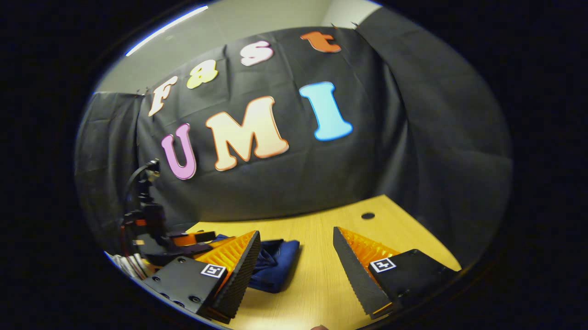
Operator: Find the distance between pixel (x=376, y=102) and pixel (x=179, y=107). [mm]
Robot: 1087 mm
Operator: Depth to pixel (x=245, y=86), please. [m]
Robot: 0.595 m
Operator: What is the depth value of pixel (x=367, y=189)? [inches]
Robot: 24.8 in
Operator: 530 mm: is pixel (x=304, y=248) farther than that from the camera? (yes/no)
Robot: no
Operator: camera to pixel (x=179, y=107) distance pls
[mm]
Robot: 603 mm
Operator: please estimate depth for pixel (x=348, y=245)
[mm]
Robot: 103 mm
